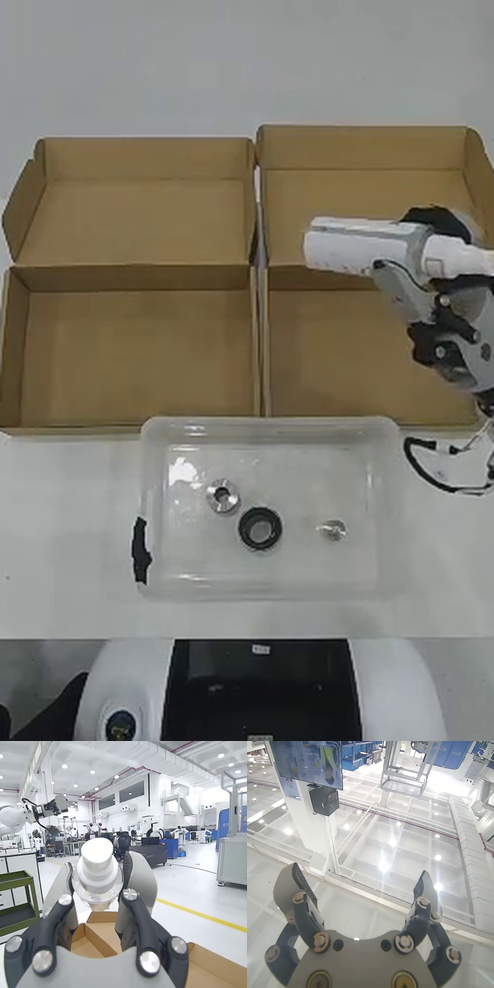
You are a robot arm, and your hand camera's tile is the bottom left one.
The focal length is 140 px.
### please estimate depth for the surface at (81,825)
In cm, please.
approx. 627.0 cm

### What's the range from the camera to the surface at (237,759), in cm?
approx. 517.5 cm

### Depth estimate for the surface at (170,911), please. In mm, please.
approx. 1844 mm

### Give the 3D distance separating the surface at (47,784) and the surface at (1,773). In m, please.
approx. 2.470 m

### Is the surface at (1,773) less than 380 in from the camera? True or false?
true

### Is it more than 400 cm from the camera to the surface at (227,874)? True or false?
false

